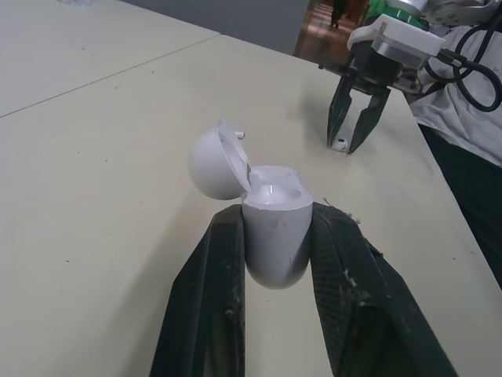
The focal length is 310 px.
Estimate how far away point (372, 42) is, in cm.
25.4
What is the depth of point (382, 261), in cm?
6.7
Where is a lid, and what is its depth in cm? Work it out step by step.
Pixel: (218, 165)
Edges: (211, 128), (226, 199)
Span in pixels = sqrt((226 - 211)^2 + (199 - 128)^2) = 73 px
Actual span ≈ 2.1 cm
Distance = focal length * actual span / span in pixels = 310 * 2.1 / 73 = 8.9 cm
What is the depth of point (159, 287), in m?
0.16
